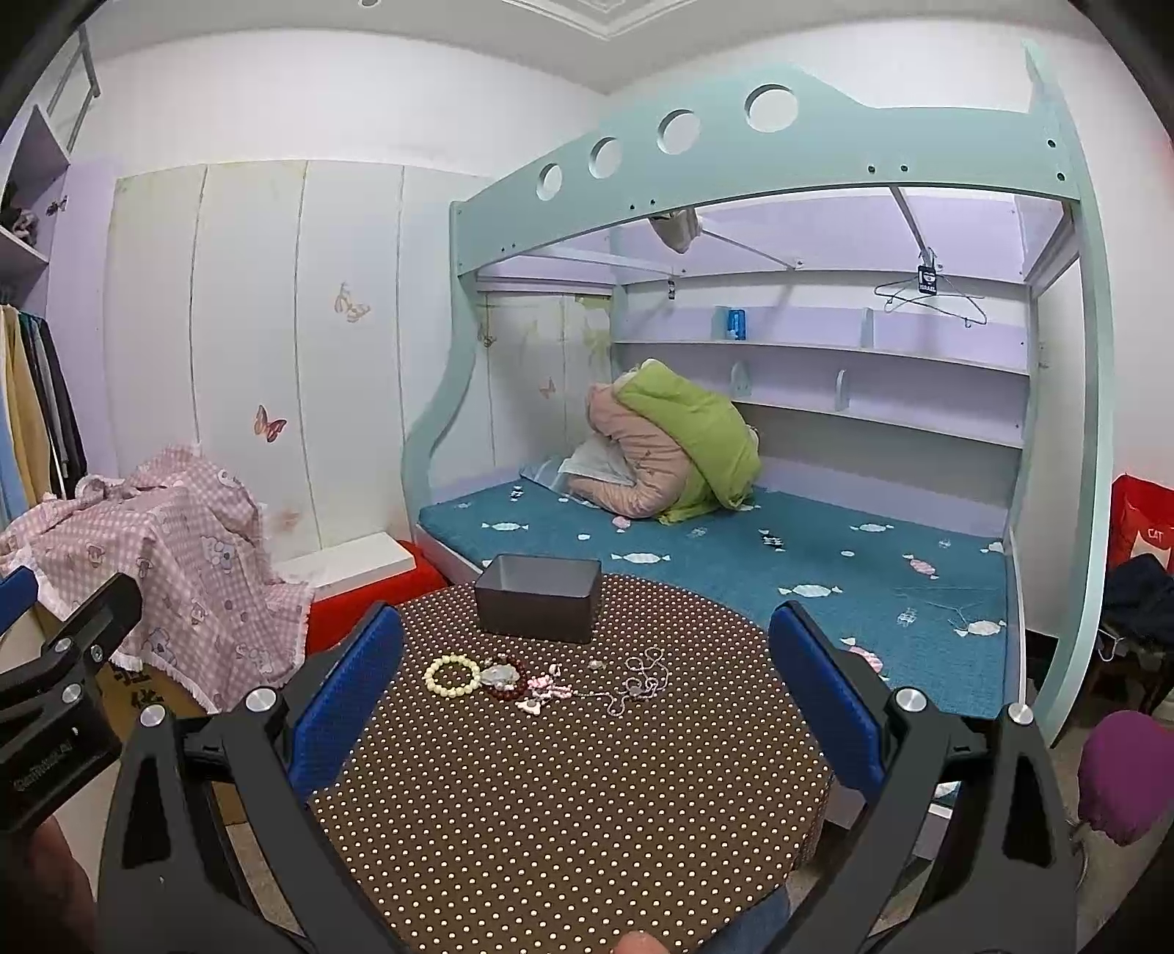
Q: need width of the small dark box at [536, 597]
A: 0.149 m.
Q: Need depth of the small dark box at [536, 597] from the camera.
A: 0.512 m.
